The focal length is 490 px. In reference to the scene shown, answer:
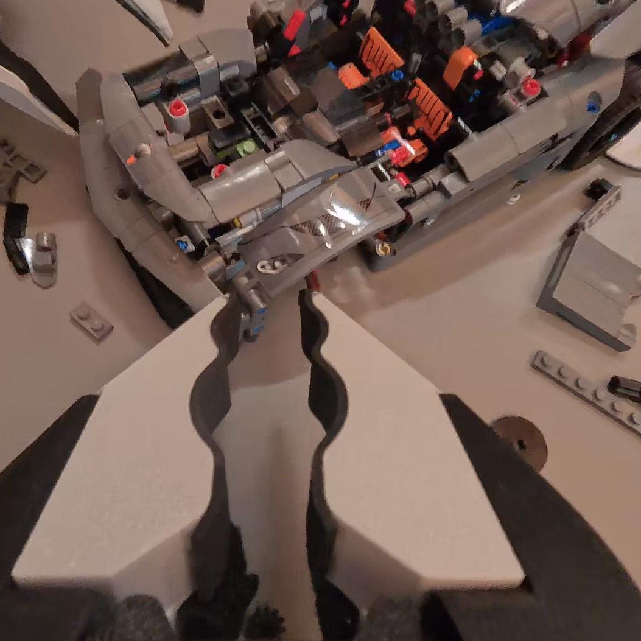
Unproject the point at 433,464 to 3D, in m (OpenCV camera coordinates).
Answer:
(0.018, 0.023, 0.081)

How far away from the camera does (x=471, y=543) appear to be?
69 millimetres

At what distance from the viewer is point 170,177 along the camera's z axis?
15.8cm

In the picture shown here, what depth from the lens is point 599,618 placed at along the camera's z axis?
61 mm

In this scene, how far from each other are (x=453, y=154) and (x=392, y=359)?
0.115 meters

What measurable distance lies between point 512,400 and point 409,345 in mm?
46

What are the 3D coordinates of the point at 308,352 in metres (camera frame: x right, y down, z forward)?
(-0.004, 0.008, 0.130)

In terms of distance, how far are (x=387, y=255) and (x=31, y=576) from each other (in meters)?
0.177

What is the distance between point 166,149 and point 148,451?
118mm

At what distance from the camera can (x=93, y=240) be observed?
0.661ft

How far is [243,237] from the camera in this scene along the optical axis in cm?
16.9

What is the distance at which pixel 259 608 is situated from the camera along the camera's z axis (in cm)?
15.9

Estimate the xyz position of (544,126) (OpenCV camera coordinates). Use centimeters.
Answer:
(8.4, -7.4, 20.3)

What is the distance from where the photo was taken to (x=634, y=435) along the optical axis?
21.2 centimetres

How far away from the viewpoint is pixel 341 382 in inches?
3.87

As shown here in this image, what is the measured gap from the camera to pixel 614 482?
0.202 m
